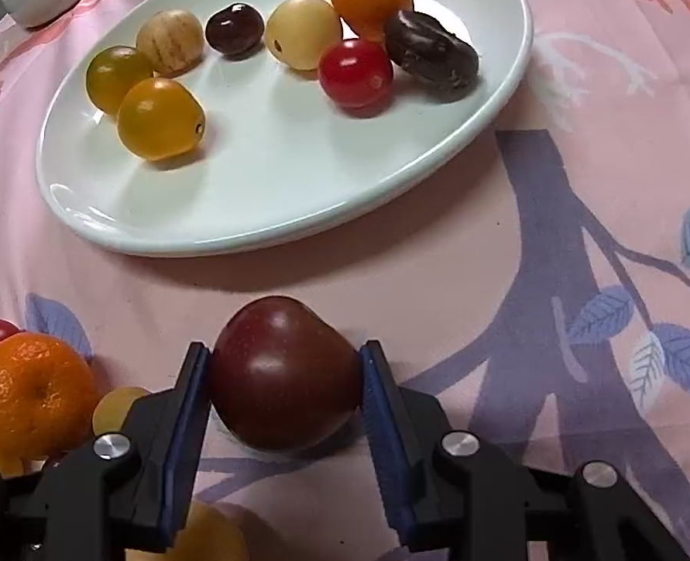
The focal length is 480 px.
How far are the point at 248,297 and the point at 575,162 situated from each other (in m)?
0.135

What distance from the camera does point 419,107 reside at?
0.191m

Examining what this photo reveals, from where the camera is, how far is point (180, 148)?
0.195 m

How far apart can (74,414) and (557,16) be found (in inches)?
11.21

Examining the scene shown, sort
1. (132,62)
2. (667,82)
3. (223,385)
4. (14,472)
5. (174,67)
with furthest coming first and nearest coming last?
(174,67) → (132,62) → (667,82) → (14,472) → (223,385)

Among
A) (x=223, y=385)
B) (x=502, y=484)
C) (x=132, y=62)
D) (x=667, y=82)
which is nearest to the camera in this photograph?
(x=502, y=484)

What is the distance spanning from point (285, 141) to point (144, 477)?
0.160 meters

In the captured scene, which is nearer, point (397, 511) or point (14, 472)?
point (397, 511)

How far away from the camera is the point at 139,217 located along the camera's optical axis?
192 millimetres

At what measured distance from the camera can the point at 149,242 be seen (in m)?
0.146

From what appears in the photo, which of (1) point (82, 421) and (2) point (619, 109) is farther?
(2) point (619, 109)

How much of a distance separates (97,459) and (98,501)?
0.010 m

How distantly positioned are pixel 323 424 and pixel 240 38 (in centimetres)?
21.1

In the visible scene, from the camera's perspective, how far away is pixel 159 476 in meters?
0.071

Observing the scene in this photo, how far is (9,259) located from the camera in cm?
21.1

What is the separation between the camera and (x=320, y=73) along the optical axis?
186 mm

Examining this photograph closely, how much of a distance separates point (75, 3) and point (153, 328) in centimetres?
48.1

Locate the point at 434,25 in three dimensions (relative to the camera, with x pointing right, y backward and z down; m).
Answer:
(0.039, -0.172, -0.102)

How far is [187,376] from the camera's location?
10.0 cm

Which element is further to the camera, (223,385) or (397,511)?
(223,385)

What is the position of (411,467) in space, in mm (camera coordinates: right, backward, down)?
(12, -77, 32)

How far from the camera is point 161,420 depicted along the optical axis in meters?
0.085

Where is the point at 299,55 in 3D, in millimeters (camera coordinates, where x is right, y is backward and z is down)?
(-20, -205, -105)
